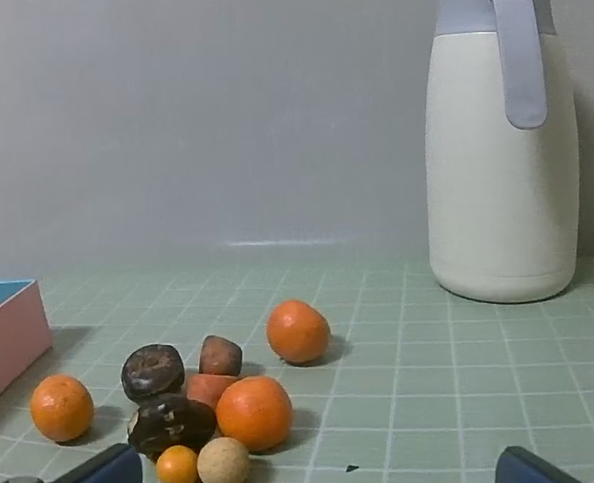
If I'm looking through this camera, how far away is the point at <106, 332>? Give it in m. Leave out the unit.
0.435
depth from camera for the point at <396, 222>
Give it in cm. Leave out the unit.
54.6
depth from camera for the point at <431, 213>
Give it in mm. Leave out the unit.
438
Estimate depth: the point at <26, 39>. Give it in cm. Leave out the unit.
59.3
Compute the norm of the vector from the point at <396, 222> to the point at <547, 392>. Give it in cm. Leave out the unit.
28.9
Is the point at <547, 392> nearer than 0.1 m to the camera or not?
Nope
